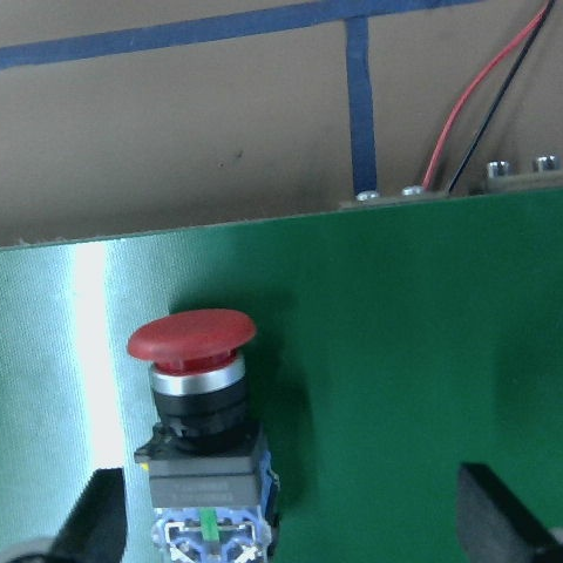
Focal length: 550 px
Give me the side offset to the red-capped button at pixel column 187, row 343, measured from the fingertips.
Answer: Left by 29 mm
